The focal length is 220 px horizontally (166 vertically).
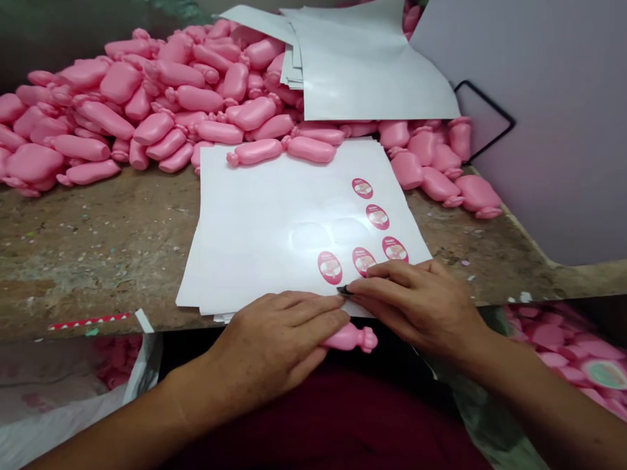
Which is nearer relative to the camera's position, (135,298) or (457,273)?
(135,298)

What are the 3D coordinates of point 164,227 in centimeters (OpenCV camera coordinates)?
(-20.8, -1.3, 27.8)

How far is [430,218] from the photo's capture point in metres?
0.330

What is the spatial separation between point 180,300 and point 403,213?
29.9cm

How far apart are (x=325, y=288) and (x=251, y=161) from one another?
250 millimetres

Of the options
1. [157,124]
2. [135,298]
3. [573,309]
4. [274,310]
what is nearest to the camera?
[274,310]

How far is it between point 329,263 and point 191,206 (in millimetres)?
224

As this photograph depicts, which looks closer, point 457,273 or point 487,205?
point 457,273

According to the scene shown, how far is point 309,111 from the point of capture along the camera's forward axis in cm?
32.7

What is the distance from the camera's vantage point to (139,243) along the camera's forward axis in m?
0.263

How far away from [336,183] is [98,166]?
36.7 cm

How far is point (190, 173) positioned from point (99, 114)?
0.524 ft

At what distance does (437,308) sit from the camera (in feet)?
0.593

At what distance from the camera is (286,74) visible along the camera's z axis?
317 mm

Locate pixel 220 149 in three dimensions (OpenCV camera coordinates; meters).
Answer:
(-0.148, -0.180, 0.326)

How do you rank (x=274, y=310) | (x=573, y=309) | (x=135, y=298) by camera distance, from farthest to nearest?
1. (x=573, y=309)
2. (x=135, y=298)
3. (x=274, y=310)

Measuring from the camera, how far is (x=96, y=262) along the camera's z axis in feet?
0.803

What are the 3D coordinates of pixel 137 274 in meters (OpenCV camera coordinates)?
(-0.217, 0.065, 0.244)

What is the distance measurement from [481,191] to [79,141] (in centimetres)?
60.0

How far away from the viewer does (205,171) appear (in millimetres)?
303

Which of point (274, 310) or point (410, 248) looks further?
point (410, 248)

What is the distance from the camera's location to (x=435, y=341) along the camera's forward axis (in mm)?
184

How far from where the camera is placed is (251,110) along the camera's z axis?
1.074ft
